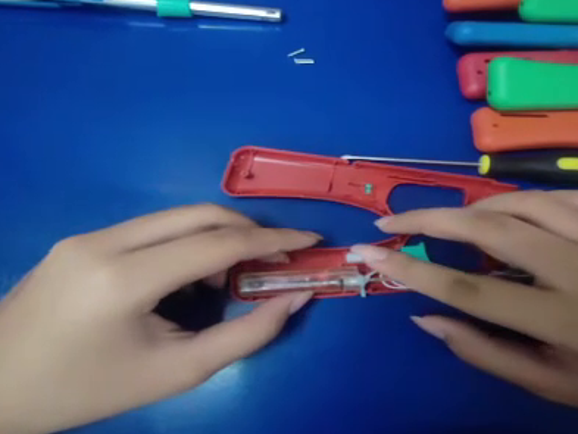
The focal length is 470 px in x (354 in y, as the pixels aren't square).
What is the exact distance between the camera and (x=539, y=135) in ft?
0.778

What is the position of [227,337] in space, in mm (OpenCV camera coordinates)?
(-23, 62, 193)

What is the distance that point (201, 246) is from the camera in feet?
0.577

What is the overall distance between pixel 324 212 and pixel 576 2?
210 millimetres

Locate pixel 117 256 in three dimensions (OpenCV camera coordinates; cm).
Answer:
(-5.7, 1.7, 16.8)

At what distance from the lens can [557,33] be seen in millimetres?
246

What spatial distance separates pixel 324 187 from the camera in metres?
0.246

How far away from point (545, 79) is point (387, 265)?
15.5cm

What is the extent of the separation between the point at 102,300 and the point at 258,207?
10.7cm

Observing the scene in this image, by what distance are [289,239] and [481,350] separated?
9.8 cm

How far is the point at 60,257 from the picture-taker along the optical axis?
0.174 m

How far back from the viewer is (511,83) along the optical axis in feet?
0.744

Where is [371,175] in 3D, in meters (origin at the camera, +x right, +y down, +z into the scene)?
(0.044, -0.029, 0.246)

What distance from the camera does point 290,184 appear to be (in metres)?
0.249

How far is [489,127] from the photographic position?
239 millimetres

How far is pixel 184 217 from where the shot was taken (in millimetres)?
188
